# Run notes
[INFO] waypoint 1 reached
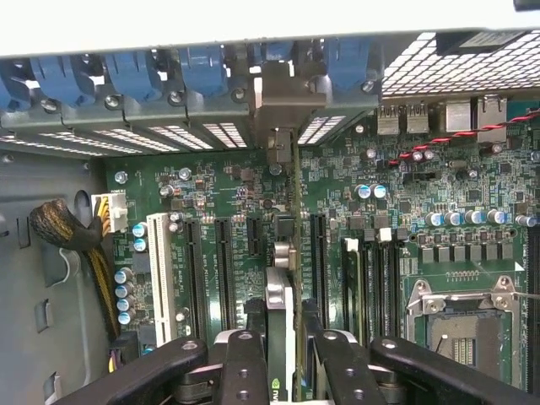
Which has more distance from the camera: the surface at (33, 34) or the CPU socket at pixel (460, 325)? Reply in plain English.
Comparing how far the CPU socket at pixel (460, 325) and the surface at (33, 34) are from the camera, the farther is the CPU socket at pixel (460, 325).
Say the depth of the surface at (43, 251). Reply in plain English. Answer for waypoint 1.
The distance between the lens and the surface at (43, 251) is 0.164 m.
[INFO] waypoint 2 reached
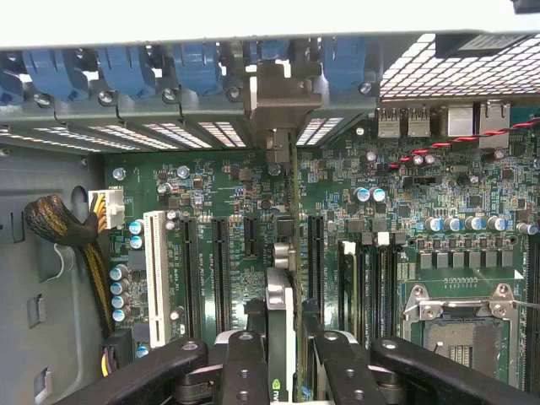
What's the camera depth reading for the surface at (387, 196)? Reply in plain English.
The distance between the lens and the surface at (387, 196) is 0.213 m.
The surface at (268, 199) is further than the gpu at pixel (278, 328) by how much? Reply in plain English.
The surface at (268, 199) is more remote from the camera than the gpu at pixel (278, 328) by 0.080 m.
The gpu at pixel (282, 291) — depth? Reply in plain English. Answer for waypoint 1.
Relative to the camera, the gpu at pixel (282, 291) sits at a depth of 0.144 m.
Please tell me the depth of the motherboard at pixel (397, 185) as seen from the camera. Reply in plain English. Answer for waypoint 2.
From where the picture was taken, the motherboard at pixel (397, 185) is about 0.213 m away.
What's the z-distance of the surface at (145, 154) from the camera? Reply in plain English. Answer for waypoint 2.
The surface at (145, 154) lies at roughly 0.213 m from the camera.
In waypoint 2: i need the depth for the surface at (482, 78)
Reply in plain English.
The range from the camera to the surface at (482, 78) is 0.143 m.
